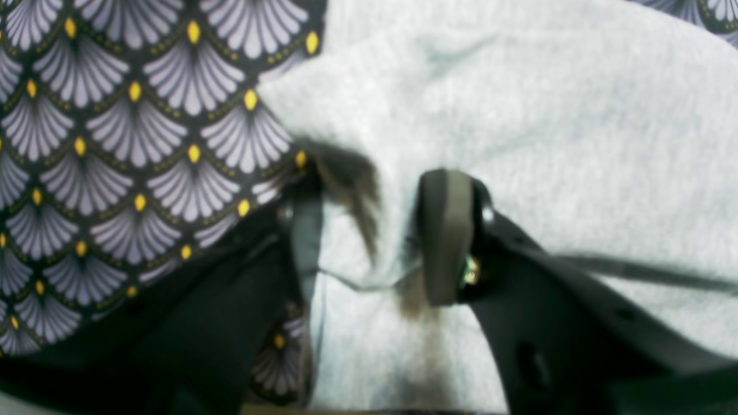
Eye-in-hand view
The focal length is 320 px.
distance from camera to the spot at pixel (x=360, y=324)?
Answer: It's 4.8 in away.
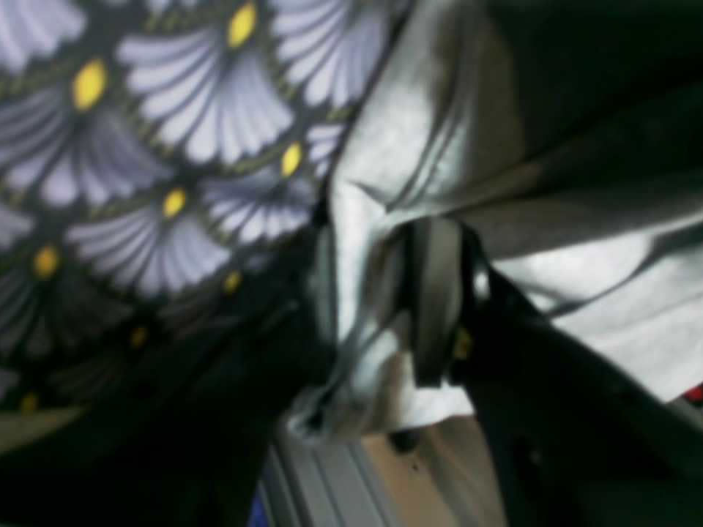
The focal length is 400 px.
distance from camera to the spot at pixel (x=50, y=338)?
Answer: It's 3.8 in away.
